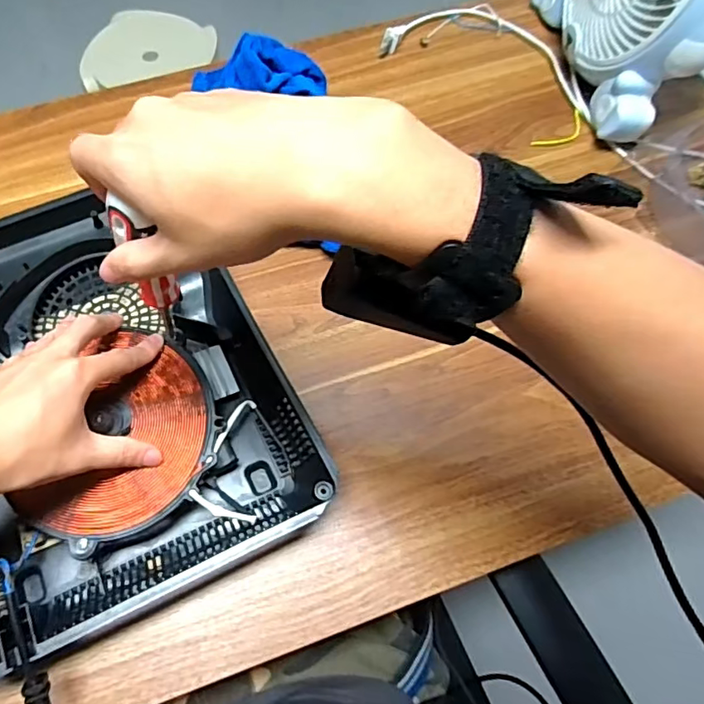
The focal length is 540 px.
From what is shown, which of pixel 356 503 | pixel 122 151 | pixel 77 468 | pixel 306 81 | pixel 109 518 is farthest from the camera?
pixel 306 81

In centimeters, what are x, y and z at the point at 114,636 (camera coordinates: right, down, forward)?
(-17.0, 20.1, 36.2)

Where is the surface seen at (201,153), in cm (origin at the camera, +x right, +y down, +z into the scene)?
(-5.9, -7.6, 19.7)

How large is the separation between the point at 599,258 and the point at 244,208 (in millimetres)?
129

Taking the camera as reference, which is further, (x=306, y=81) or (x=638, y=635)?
(x=306, y=81)

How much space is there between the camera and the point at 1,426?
0.270m

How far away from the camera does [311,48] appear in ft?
2.111

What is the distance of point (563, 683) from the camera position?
0.490 m

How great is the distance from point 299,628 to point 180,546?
0.333 ft

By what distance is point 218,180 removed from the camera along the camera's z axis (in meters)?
0.197

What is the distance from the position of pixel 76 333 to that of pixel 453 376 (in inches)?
12.17

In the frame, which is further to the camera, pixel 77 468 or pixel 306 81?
pixel 306 81

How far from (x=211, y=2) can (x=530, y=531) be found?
2.273 meters

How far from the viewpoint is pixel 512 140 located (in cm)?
62.5

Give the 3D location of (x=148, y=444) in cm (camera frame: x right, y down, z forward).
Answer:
(-14.4, 6.4, 35.6)

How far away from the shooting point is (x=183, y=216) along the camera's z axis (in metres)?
0.207

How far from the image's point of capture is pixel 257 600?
38.7cm

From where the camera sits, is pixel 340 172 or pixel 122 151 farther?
pixel 122 151

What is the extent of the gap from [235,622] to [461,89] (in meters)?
0.607

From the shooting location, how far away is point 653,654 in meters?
0.497

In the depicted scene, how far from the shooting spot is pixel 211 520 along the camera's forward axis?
1.267ft

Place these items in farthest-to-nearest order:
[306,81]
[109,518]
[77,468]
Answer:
[306,81], [109,518], [77,468]

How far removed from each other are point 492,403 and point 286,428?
18.1cm
